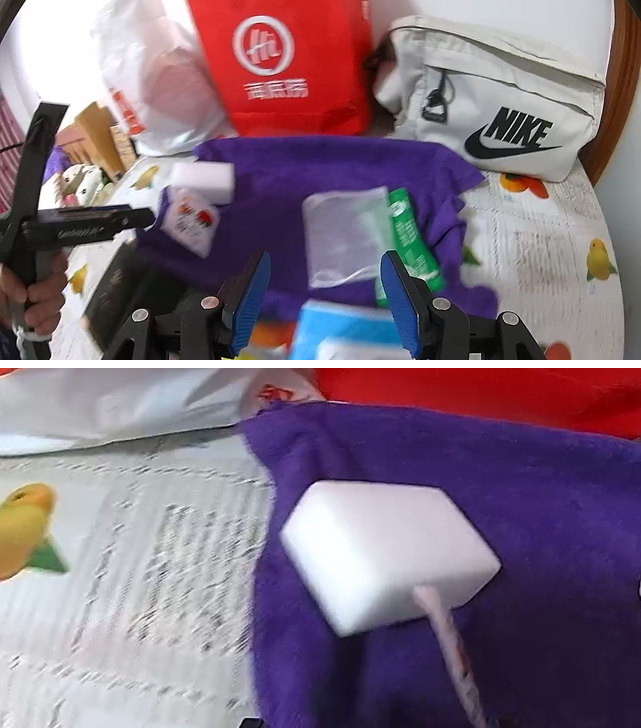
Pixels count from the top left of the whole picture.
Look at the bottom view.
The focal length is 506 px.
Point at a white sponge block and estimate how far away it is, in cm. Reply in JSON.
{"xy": [388, 549], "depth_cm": 17.7}
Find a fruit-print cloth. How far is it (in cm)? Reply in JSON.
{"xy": [18, 608], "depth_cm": 20.1}
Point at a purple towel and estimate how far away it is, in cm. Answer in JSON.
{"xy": [553, 557], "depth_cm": 25.5}
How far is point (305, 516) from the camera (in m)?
0.18
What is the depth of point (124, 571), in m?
0.22
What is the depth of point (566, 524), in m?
0.27
